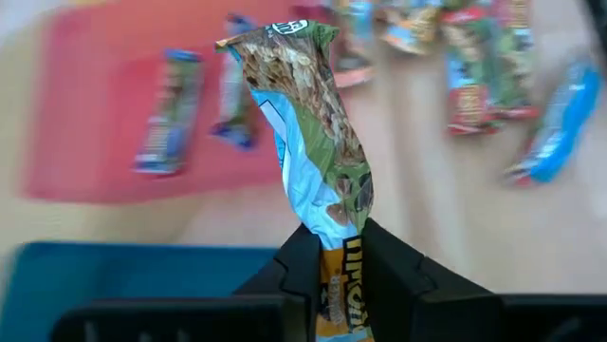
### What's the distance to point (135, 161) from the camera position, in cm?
approximately 30.2 cm

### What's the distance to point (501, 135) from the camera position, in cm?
approximately 25.9 cm

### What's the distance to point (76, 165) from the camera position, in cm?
approximately 31.2 cm

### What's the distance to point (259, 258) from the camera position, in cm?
approximately 22.8 cm

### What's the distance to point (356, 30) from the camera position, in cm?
approximately 31.0 cm

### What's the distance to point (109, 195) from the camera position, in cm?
approximately 29.7 cm

